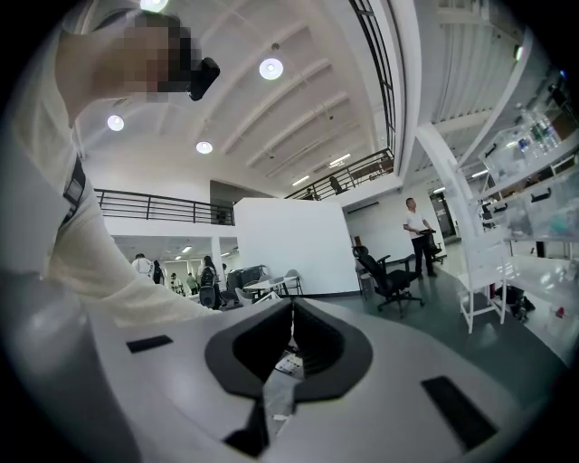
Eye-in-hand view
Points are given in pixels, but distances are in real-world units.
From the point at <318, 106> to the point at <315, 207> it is 183.5 inches.
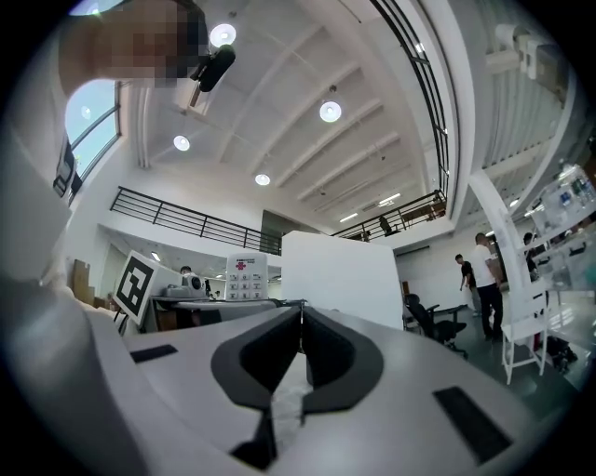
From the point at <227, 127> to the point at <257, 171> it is 94.4 inches.
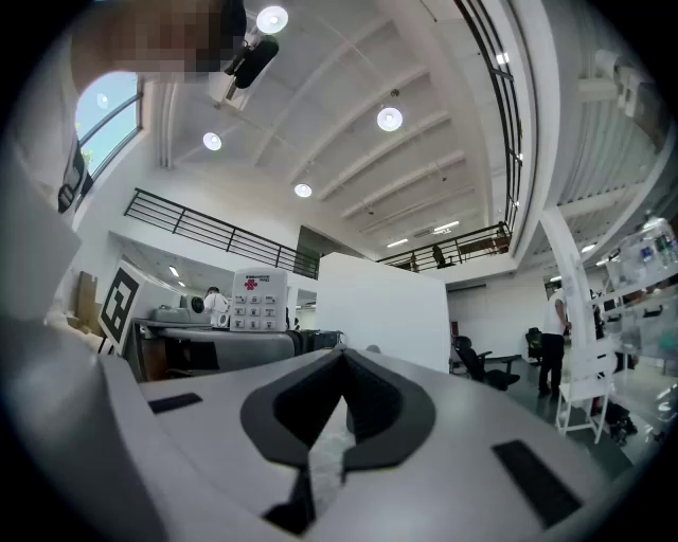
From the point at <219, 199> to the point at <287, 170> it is 108.7 inches.
